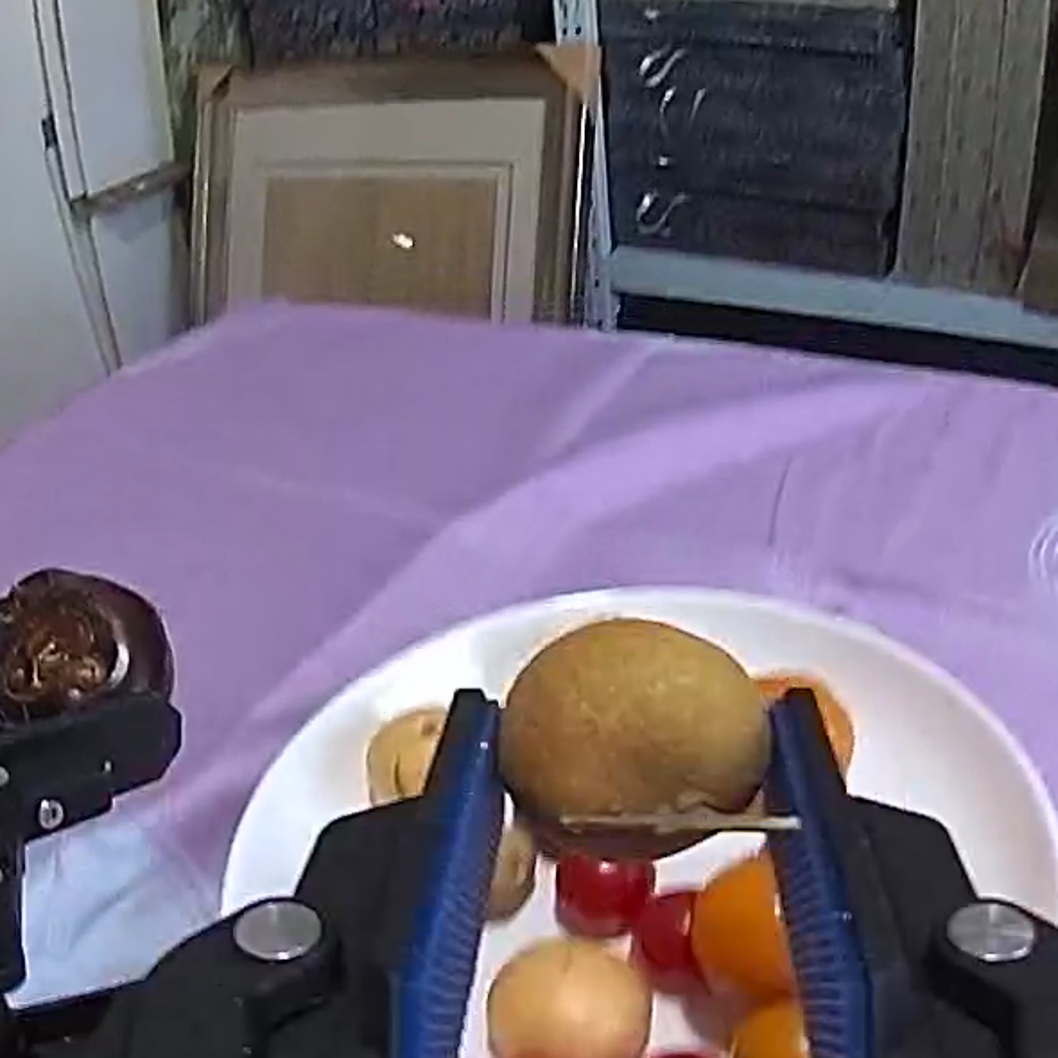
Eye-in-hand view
Input: If the two objects switched spots, which would shift left in the camera's view, the tan fruit @ x=635, y=727 or the dark brown fruit @ x=72, y=662?
Output: the tan fruit
Input: Which appears later when sweeping across the photo from right to left, the dark brown fruit @ x=72, y=662 or the tan fruit @ x=635, y=727?
Output: the dark brown fruit
Input: If you set aside whichever of the tan fruit @ x=635, y=727 and the dark brown fruit @ x=72, y=662 is farther from the camera, is the dark brown fruit @ x=72, y=662 what remains?
Output: no
